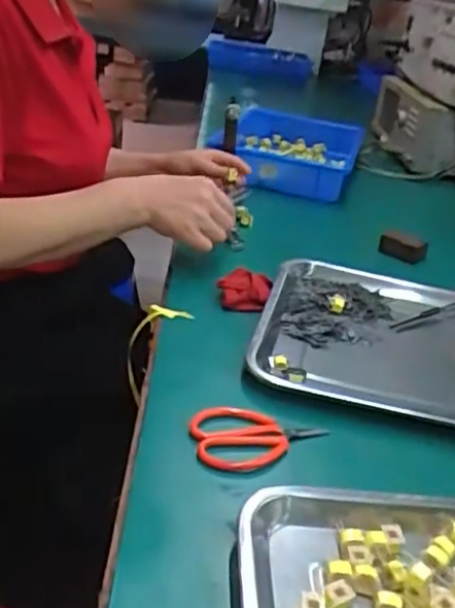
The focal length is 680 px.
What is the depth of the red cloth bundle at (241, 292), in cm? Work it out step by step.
Opposite edges: (217, 287), (272, 287)
Actual size ~ 6.2 cm
Apparent size = 272 - 217 = 55 px
Depth = focal length * actual size / apparent size = 680 * 6.2 / 55 = 76.7 cm
